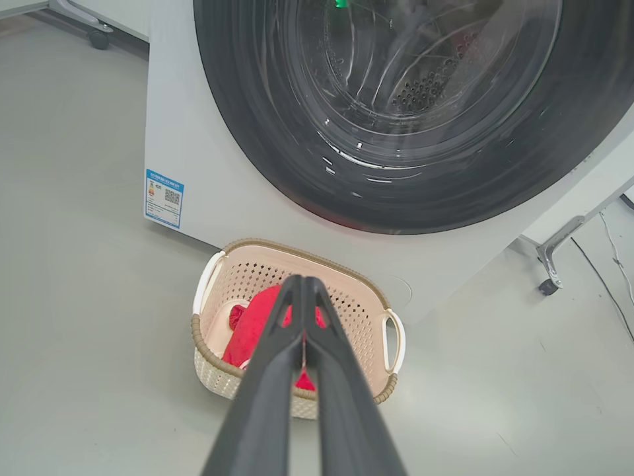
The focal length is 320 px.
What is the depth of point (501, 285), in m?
0.957
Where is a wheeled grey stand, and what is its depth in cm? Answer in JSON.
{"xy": [545, 248], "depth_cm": 109.5}
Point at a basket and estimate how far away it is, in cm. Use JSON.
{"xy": [255, 263], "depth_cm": 51.0}
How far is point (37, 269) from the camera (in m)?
0.465
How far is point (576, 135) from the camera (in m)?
0.331
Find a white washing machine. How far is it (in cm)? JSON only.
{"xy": [370, 126], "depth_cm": 44.0}
